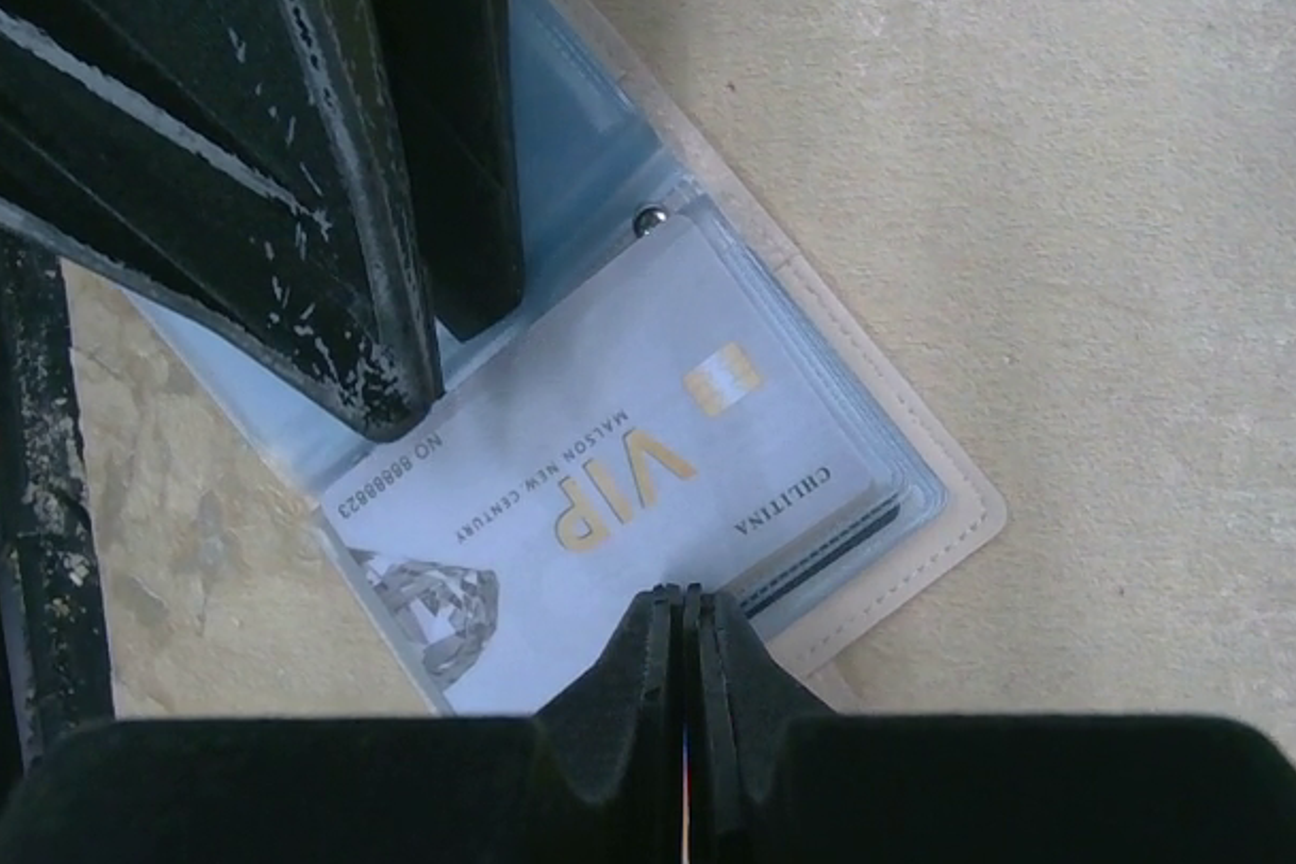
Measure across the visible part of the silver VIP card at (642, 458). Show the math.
Real span ≈ 8.8 cm
Opposite edges: (396, 638), (790, 351)
Apparent span = √((790 − 396)² + (638 − 351)²) = 487 px
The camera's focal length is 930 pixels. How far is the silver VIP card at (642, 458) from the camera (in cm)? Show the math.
Depth = focal length × real span / apparent span = 930 × 8.8 / 487 = 16.8 cm
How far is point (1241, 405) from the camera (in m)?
0.149
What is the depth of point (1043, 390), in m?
0.154
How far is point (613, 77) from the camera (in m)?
0.159
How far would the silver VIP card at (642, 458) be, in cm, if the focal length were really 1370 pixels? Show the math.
Depth = focal length × real span / apparent span = 1370 × 8.8 / 487 = 24.8 cm
